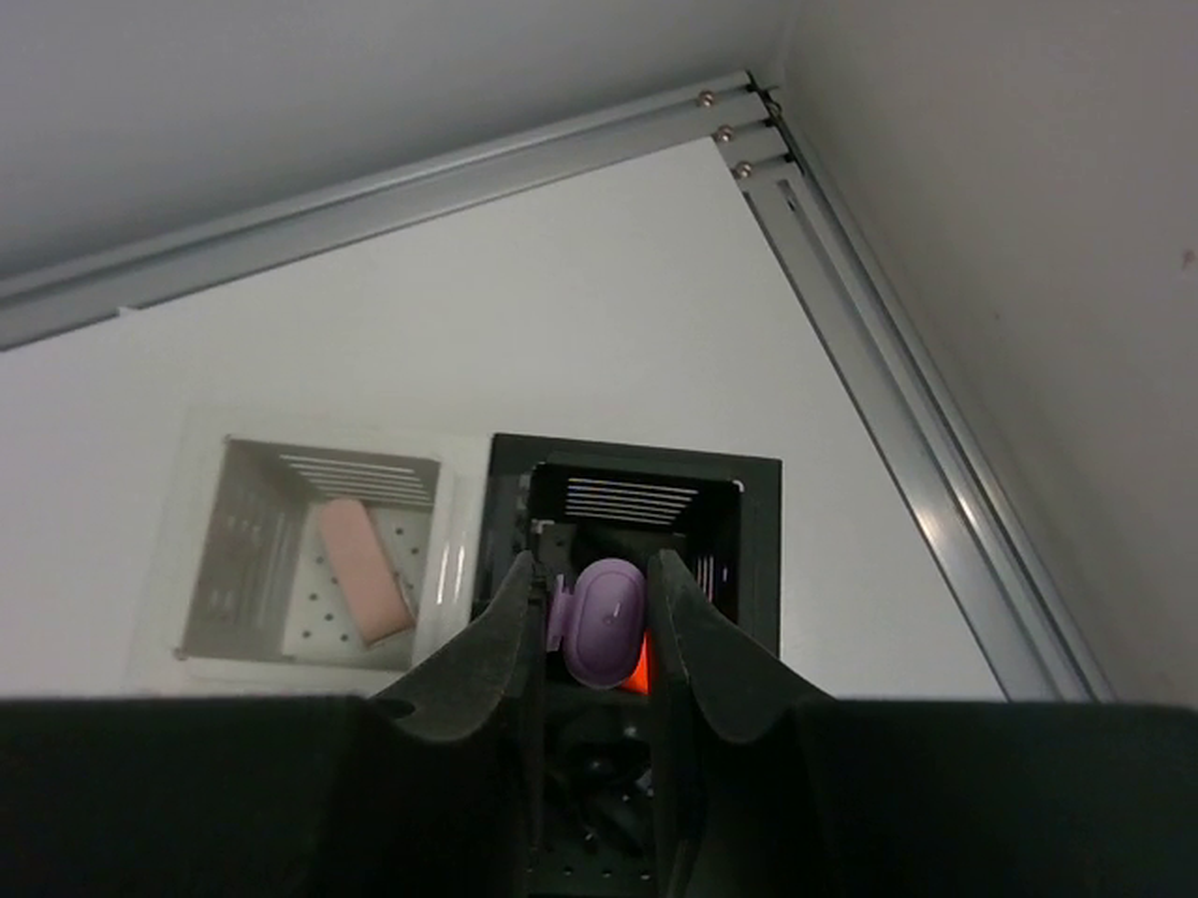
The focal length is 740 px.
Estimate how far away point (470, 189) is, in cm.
45.0
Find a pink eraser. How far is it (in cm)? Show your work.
Position in the image: (360, 562)
Endpoints: (331, 501), (390, 634)
Size in pixels = √((390 - 331)² + (634 - 501)²) = 145 px
Physical size ≈ 6.2 cm
Depth = focal length · physical size / size in pixels = 740 · 6.2 / 145 = 31.6 cm
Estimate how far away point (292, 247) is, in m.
0.43
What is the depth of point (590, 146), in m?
0.47
